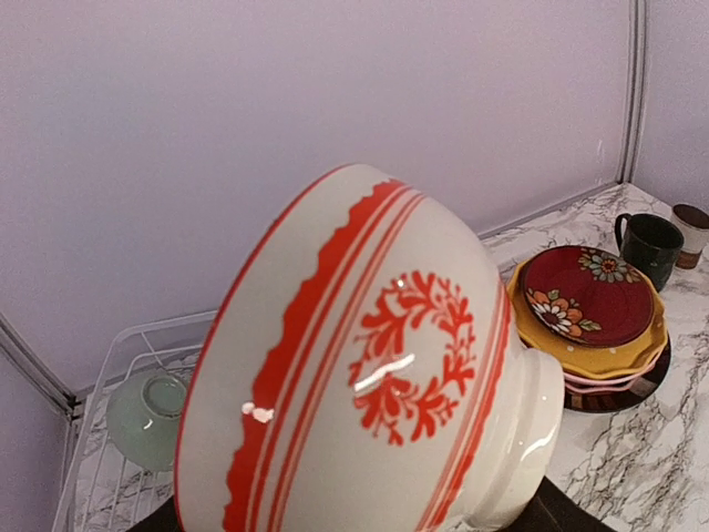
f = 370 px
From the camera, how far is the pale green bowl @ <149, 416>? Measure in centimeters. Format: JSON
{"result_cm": 30.1}
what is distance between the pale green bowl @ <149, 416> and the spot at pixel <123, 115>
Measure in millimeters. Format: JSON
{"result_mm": 319}
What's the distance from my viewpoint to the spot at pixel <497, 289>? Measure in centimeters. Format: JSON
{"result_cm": 7.1}
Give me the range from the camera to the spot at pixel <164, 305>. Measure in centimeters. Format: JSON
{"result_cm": 47.1}
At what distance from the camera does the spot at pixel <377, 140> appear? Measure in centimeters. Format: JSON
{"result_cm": 46.3}
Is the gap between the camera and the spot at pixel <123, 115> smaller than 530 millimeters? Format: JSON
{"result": true}
